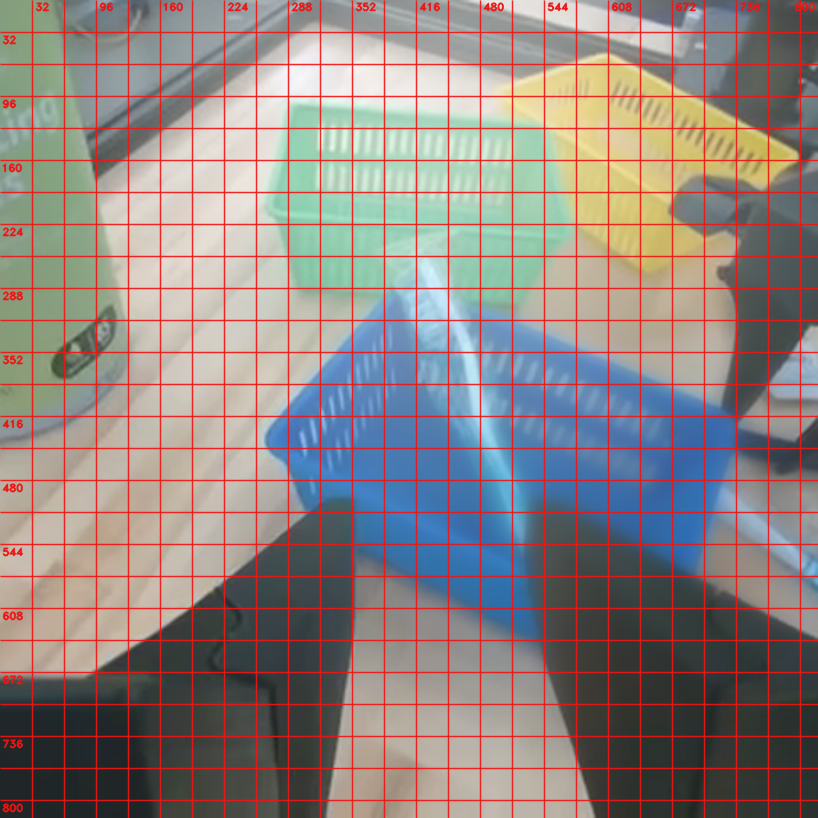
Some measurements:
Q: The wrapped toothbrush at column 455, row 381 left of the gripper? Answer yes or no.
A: no
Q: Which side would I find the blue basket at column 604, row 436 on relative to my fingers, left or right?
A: right
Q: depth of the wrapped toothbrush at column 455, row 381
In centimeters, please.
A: 30.8
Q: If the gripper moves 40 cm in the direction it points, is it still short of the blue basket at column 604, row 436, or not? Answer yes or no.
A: no
